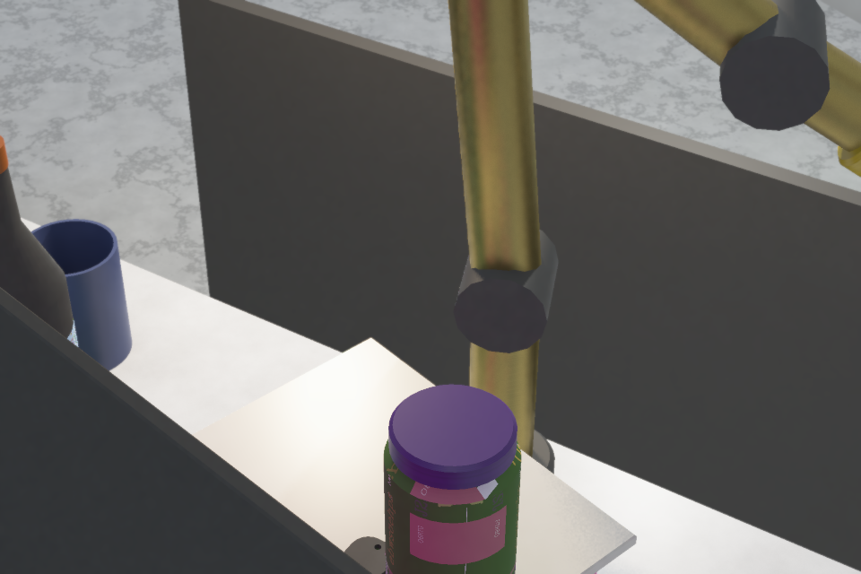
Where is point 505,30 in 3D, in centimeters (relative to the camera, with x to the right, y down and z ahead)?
(4.4, -15.2, 89.7)

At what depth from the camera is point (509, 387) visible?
1.059m

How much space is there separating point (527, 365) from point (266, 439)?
0.739ft

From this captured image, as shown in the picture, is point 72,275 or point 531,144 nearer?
point 531,144

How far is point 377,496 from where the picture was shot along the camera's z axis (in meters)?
0.868

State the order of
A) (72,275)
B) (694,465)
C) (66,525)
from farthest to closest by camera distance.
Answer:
(694,465)
(72,275)
(66,525)

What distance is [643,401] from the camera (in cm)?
152.3

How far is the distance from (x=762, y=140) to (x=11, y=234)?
7.446ft

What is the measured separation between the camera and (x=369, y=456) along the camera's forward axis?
89.4 centimetres

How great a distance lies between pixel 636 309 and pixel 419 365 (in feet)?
1.016

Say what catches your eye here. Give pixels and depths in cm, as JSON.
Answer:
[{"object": "key", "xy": [369, 553], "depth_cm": 82.8}]

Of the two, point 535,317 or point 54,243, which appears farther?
point 54,243

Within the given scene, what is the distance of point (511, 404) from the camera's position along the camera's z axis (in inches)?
42.11

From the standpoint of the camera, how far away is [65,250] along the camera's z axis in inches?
49.71

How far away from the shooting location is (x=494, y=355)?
1043mm

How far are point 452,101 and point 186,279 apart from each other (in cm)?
130.9

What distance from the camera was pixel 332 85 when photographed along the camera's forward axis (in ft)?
5.027

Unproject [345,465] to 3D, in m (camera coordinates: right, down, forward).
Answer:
(-0.050, 0.104, 0.888)
